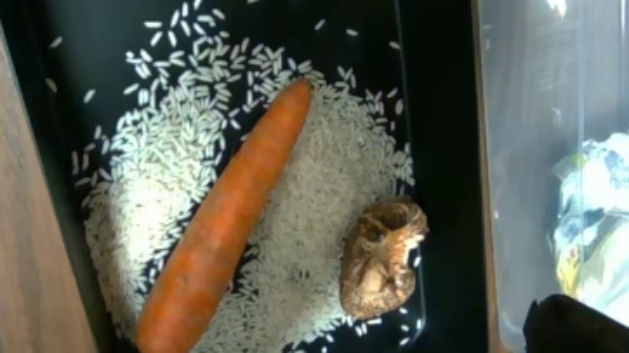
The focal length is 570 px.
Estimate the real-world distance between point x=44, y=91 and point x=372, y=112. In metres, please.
0.153
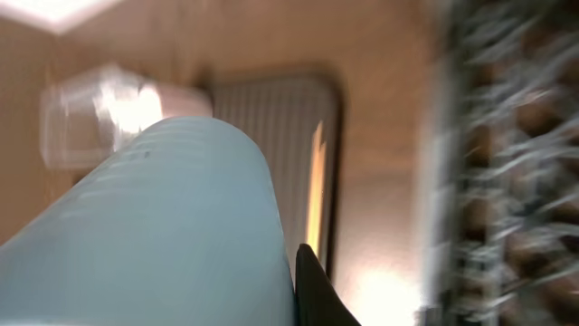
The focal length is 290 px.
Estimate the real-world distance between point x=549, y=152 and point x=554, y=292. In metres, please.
0.104
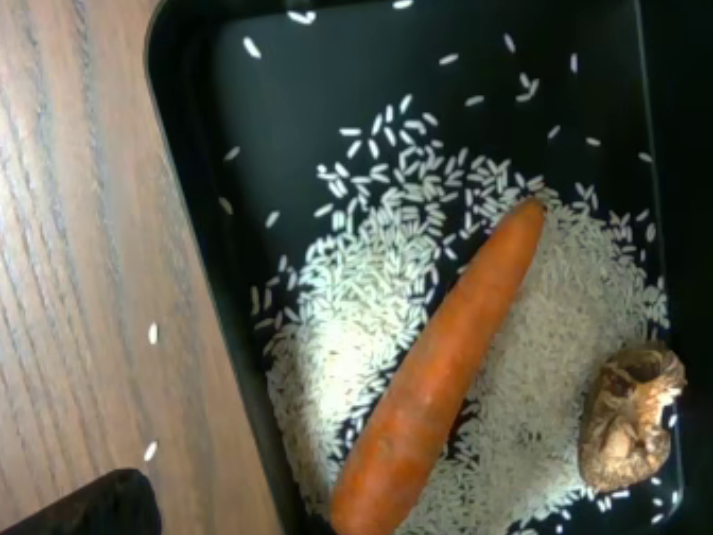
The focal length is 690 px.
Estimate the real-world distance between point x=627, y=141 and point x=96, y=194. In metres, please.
0.187
